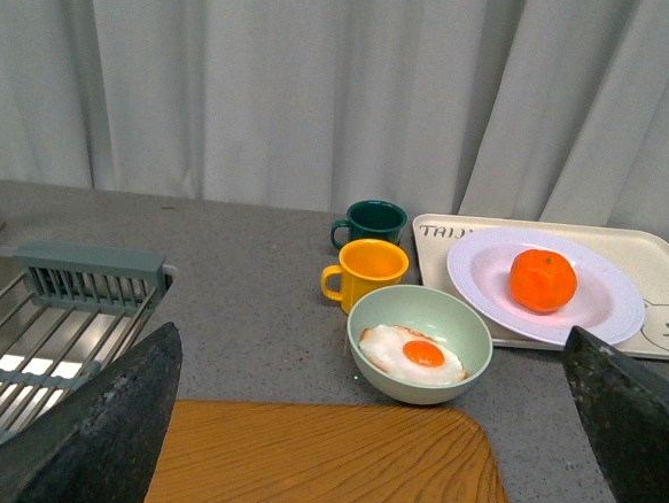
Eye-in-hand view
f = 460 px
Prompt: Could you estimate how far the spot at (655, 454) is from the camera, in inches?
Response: 3.0 in

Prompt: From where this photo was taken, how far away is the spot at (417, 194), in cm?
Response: 69.8 cm

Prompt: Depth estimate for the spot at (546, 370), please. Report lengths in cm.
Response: 47.7 cm

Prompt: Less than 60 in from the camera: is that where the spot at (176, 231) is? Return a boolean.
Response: true

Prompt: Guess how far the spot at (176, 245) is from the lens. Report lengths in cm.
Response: 63.1 cm

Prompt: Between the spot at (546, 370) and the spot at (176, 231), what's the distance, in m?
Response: 0.510 m

